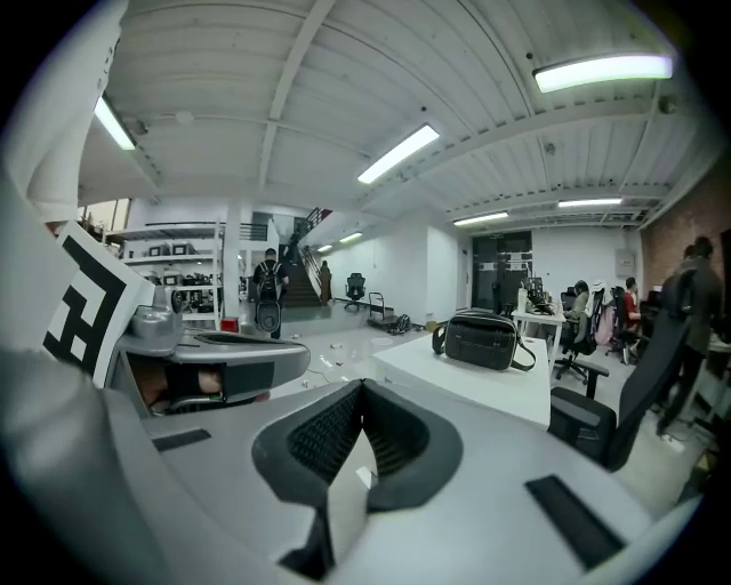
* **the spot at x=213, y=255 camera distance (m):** 1.84
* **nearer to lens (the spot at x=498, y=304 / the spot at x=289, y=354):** spot at x=289, y=354
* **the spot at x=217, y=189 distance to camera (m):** 2.09
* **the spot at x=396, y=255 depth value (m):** 4.37
